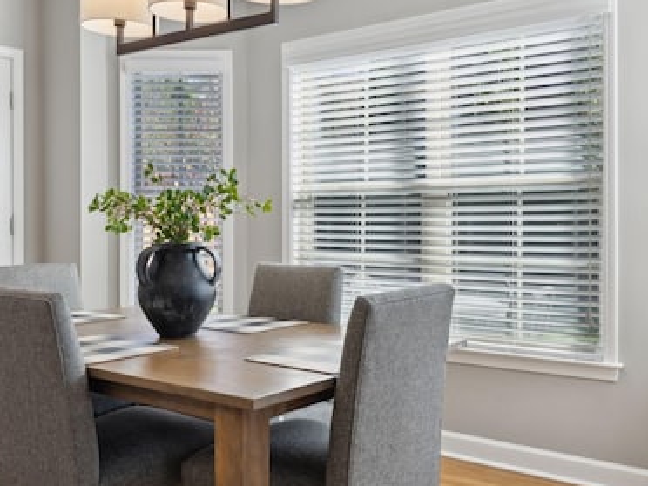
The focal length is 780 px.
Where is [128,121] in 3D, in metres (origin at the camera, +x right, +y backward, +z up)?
(-1.11, -4.45, 0.69)

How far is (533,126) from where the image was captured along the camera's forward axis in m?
3.38

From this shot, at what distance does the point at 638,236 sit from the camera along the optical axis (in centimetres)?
311

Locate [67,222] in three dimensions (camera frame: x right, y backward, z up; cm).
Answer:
(-144, -443, 12)

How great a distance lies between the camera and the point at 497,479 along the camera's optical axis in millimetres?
3348

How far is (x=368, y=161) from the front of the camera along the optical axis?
397 centimetres

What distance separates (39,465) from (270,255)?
93.1 inches

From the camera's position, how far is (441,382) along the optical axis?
211 centimetres

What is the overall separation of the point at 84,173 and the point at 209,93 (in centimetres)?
82

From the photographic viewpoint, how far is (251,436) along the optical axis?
1.75m

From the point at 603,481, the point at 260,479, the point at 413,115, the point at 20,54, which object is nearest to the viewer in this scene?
the point at 260,479

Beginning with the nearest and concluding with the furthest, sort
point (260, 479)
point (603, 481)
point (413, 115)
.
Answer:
point (260, 479) → point (603, 481) → point (413, 115)

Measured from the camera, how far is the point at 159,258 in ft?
8.00

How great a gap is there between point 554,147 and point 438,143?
0.59 m

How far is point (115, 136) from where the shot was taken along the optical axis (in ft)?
14.7

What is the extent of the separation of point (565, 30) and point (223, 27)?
1.63m

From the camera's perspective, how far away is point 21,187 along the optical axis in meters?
4.50

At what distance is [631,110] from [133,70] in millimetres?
2706

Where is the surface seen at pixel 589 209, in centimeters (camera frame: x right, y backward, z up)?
(111, -323, 14)

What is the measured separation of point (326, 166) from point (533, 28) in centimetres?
130

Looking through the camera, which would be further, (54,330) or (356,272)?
(356,272)

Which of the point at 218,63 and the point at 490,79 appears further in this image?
the point at 218,63

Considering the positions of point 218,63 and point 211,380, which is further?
point 218,63
